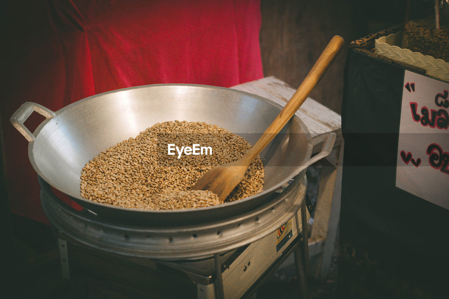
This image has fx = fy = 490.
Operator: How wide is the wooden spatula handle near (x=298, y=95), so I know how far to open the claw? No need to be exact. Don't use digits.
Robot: three centimetres
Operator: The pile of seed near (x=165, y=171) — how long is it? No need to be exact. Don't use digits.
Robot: forty centimetres
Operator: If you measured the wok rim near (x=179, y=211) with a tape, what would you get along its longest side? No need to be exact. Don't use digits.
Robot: fifty-one centimetres
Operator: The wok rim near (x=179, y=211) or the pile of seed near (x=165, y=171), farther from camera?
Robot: the pile of seed
